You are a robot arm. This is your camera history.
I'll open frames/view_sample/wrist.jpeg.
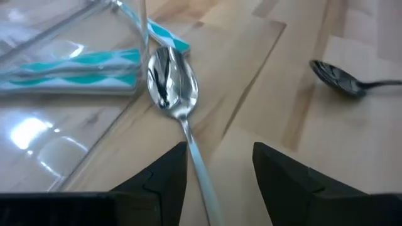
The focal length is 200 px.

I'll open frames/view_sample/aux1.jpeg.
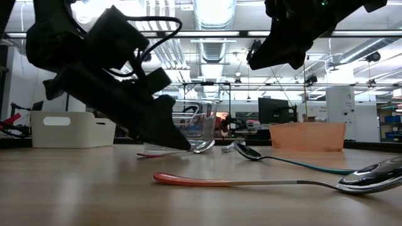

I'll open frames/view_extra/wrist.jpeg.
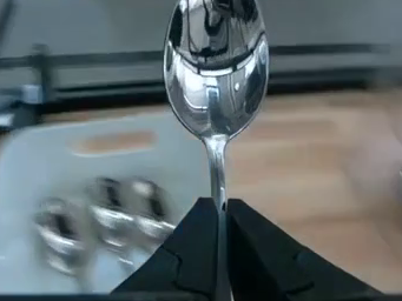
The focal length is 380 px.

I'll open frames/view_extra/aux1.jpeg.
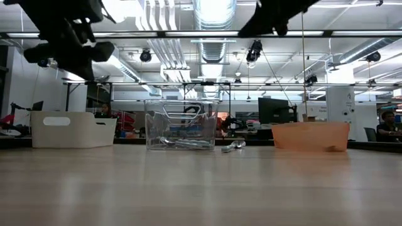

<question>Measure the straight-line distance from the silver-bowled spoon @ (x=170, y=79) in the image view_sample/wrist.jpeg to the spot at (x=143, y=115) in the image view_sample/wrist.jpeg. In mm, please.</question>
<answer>roughly 32 millimeters</answer>
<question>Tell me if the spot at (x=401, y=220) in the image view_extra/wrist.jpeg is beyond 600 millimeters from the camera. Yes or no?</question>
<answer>no</answer>
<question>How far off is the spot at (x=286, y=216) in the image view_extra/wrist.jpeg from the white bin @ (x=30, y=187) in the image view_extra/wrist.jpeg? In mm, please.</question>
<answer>roughly 195 millimeters</answer>
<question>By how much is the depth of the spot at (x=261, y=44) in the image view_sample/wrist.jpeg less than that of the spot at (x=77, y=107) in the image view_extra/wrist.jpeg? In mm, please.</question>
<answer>163 millimeters</answer>
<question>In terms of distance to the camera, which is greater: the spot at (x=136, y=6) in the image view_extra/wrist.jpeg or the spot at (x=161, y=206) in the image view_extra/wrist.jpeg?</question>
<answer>the spot at (x=136, y=6) in the image view_extra/wrist.jpeg</answer>
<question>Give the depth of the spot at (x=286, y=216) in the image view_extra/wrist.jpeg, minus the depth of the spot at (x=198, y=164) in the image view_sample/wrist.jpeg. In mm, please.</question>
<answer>189 millimeters</answer>
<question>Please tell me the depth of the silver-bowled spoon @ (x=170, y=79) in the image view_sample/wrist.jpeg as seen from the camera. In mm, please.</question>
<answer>roughly 142 millimeters</answer>
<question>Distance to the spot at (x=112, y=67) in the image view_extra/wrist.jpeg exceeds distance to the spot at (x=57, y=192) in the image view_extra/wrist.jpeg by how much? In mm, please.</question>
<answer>roughly 1383 millimeters</answer>
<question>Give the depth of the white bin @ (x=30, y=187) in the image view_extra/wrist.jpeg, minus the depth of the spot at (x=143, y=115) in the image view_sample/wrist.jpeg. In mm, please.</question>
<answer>125 millimeters</answer>
